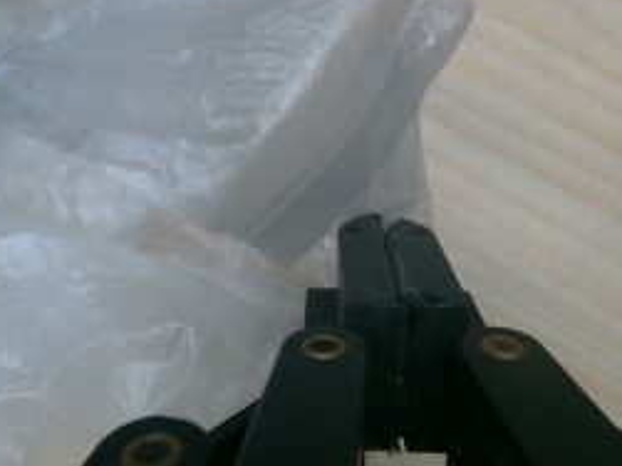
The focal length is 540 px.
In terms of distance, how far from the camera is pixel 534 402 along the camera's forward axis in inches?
2.35

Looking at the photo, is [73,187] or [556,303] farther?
[556,303]

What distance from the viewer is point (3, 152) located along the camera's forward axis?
98 mm

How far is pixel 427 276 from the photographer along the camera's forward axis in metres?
0.083

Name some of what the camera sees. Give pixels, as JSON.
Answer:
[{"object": "bag", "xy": [117, 117]}]

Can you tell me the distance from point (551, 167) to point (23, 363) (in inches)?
4.71

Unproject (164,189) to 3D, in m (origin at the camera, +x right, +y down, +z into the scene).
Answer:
(-0.026, -0.008, 0.098)

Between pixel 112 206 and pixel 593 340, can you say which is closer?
pixel 112 206

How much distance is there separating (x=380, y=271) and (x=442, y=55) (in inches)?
2.50

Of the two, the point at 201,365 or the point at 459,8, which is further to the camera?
the point at 459,8

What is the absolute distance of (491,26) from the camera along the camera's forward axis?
13.6 cm

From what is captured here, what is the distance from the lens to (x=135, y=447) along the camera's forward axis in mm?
59

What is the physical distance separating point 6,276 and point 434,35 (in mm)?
100

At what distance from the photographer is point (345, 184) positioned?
0.113 metres

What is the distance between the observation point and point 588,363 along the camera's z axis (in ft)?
0.399

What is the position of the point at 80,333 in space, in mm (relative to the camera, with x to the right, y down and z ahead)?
(-39, 17, 94)

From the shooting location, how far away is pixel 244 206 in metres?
0.103

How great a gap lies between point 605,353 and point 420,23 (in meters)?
0.087
